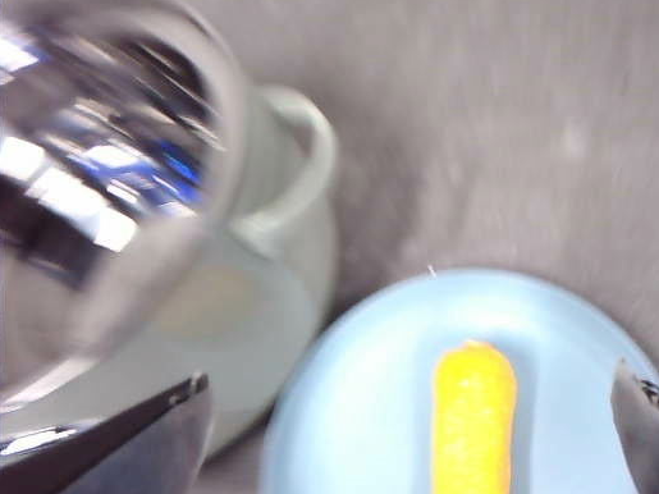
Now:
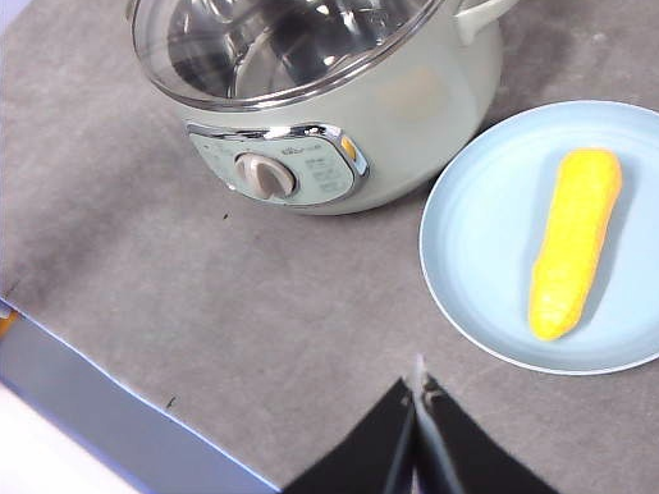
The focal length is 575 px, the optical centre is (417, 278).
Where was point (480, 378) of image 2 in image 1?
out of view
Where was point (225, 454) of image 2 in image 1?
out of view
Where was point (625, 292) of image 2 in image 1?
out of view
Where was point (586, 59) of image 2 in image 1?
[447, 203]
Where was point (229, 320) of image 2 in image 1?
out of view
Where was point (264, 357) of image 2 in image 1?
out of view
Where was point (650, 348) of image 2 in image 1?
out of view
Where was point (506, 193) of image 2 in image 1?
[375, 407]
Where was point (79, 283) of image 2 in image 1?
out of view
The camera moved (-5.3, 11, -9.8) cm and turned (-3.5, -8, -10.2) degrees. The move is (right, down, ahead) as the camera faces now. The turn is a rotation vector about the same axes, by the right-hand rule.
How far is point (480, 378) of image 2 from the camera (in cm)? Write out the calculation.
In image 1: out of view, so can't triangulate
Depth ≈ 36.5 cm
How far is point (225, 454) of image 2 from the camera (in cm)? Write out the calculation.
In image 1: out of view, so can't triangulate
Depth ≈ 39.1 cm
